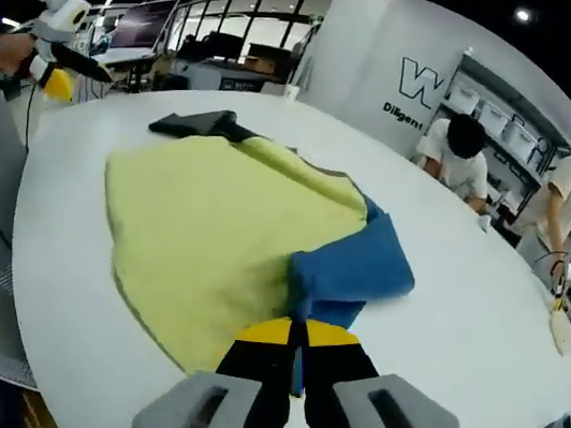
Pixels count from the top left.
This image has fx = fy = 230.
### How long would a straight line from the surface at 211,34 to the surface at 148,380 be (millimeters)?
approximately 3276 mm

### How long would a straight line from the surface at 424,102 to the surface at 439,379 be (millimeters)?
approximately 2717 mm

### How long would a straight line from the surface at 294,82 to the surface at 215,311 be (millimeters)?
approximately 2725 mm

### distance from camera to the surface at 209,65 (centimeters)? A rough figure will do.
approximately 197 cm

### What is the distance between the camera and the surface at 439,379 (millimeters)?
approximately 154 mm

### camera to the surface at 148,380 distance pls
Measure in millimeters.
approximately 103 mm

